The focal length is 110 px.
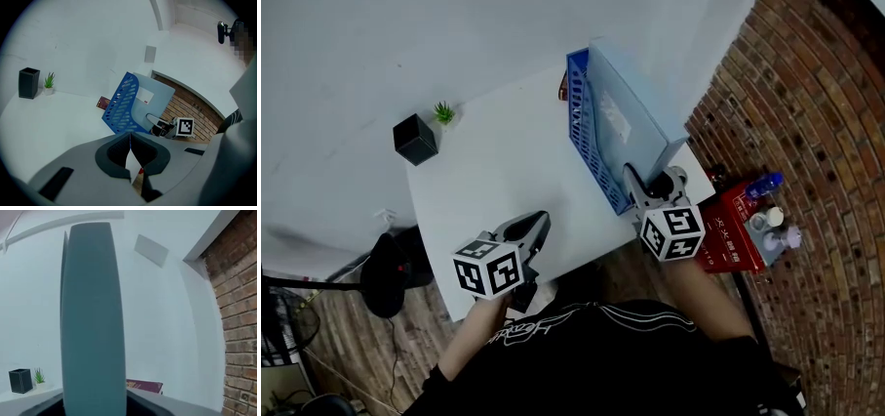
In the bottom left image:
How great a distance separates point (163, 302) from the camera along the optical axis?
2.077ft

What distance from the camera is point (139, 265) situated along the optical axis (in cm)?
68.9

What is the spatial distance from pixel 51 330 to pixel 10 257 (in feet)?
2.99

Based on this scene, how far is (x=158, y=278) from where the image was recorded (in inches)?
26.78

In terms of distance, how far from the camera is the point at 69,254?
77 mm

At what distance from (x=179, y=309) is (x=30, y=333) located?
0.88 metres

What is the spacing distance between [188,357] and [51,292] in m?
0.85

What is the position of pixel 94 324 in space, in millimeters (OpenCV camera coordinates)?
(-21, 7, 65)

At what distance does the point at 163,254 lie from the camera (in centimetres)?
64.7

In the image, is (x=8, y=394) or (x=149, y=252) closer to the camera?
(x=8, y=394)

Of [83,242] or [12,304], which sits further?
[12,304]

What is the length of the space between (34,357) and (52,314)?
0.955 ft

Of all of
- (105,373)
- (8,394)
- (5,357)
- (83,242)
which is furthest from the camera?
(5,357)

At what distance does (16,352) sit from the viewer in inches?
15.65

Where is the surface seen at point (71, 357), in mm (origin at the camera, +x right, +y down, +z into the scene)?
(-34, 26, 54)

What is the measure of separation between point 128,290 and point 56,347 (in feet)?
1.72

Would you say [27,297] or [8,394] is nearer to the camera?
[8,394]

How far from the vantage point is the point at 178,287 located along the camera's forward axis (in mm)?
587

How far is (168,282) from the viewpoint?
2.167 ft

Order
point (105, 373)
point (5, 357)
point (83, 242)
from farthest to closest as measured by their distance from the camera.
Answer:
point (5, 357), point (83, 242), point (105, 373)

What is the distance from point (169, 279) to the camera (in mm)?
653

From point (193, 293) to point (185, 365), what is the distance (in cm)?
35.2

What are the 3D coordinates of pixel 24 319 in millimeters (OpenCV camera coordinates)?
(-644, 17, 470)
